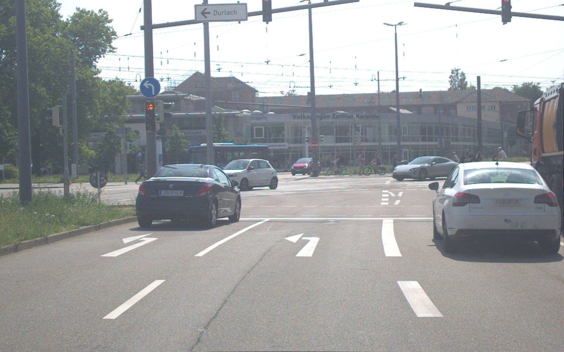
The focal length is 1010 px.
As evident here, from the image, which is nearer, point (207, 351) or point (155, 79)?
point (207, 351)

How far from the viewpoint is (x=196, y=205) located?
21360 millimetres

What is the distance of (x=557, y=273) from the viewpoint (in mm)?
13328

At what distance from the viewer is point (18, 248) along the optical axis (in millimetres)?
15573

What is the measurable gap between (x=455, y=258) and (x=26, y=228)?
6934 millimetres

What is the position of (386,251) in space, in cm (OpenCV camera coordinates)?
(173, 128, 1643)

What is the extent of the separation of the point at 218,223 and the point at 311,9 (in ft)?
30.3

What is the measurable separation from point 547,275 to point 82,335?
687 centimetres

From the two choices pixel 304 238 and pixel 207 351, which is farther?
pixel 304 238

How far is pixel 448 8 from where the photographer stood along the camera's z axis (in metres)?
28.9

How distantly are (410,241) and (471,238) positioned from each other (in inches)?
124

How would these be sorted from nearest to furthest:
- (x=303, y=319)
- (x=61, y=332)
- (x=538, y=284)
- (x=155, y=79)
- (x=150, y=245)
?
(x=61, y=332) < (x=303, y=319) < (x=538, y=284) < (x=150, y=245) < (x=155, y=79)

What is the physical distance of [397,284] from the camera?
12278 mm

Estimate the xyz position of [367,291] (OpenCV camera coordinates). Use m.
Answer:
(1.01, 1.36, 11.56)

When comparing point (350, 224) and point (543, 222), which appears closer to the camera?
point (543, 222)

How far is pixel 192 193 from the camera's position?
21241 millimetres

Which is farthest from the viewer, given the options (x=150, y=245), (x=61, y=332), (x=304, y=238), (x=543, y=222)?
(x=304, y=238)

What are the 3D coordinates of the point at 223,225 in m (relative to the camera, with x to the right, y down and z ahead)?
(-1.23, 1.15, 21.79)

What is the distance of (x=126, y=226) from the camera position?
2210cm

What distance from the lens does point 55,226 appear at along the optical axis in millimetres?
17734

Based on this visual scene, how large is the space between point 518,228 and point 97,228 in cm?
889

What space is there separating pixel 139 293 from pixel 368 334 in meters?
3.37

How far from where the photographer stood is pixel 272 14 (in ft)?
94.0
